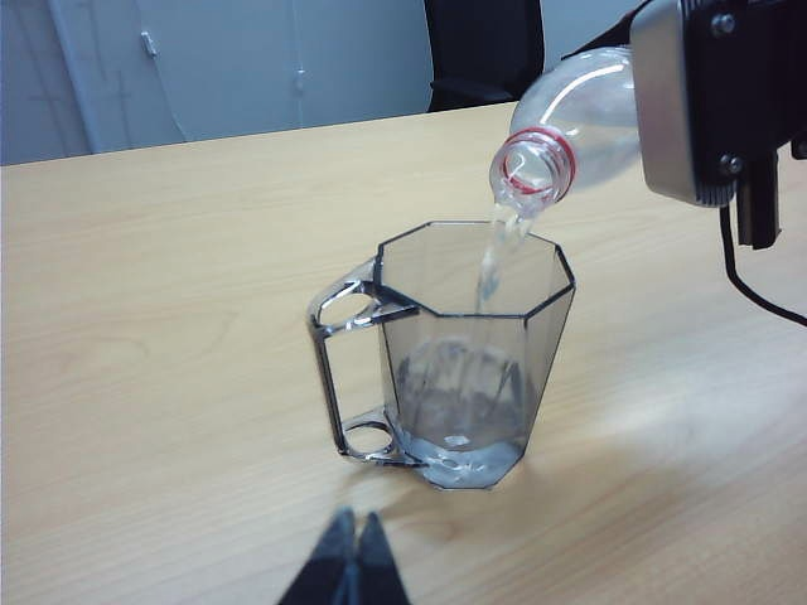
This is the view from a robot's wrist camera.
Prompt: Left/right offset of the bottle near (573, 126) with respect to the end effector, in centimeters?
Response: Right 7.1 centimeters

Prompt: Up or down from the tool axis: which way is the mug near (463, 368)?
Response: Down

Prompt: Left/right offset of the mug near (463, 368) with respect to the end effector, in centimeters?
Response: Right 2.7 centimeters

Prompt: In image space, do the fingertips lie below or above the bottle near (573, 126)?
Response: Below

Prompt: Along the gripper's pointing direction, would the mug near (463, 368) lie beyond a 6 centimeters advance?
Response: Yep

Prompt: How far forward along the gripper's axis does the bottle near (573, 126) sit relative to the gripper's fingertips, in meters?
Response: 0.170 meters

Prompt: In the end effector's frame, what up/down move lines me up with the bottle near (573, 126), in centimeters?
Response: Up 3.0 centimeters

